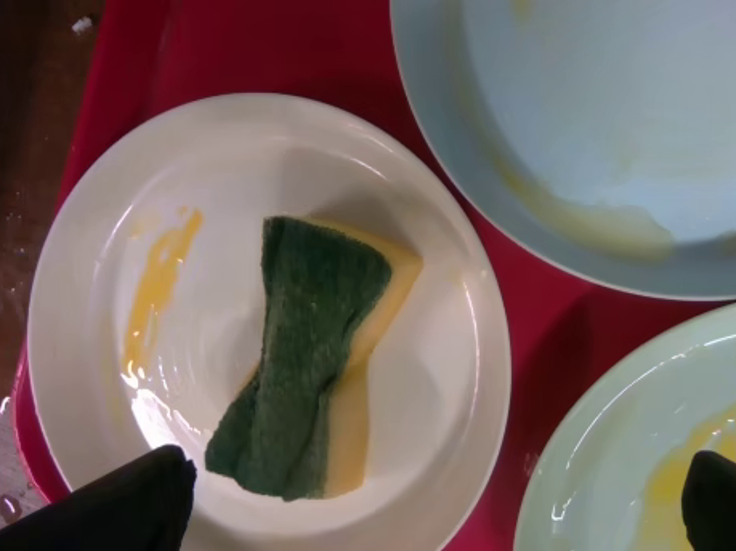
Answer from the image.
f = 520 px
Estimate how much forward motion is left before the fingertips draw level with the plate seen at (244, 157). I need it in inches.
5.2 in
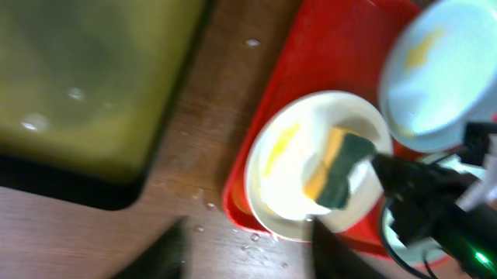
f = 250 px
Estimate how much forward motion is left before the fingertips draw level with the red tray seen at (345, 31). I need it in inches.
8.8 in
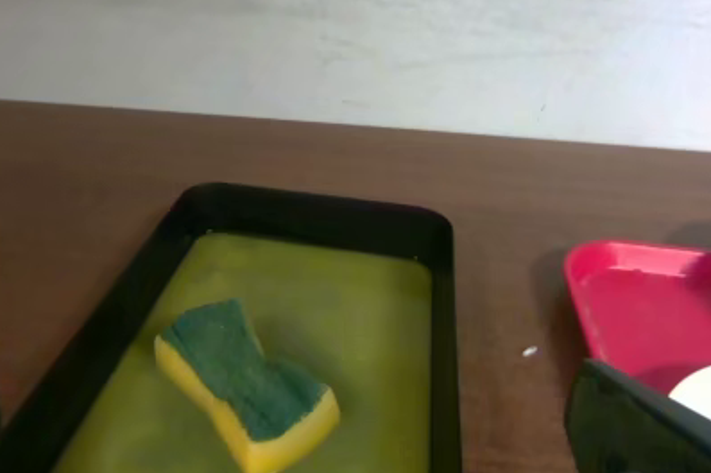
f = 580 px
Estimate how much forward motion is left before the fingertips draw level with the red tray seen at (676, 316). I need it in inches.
8.7 in
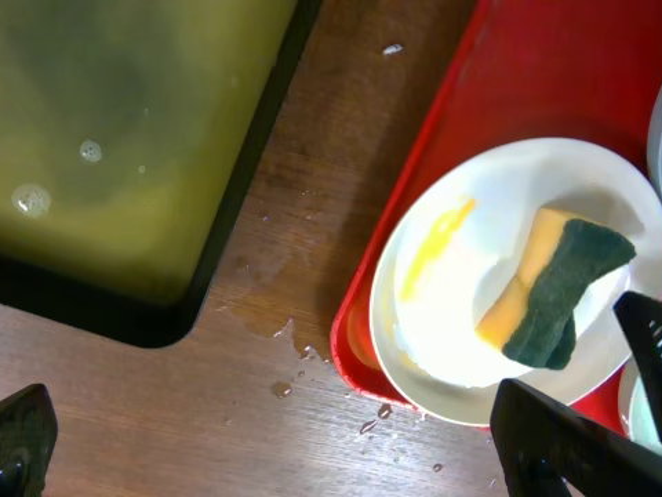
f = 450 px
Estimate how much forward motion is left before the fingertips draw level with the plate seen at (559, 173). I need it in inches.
7.4 in
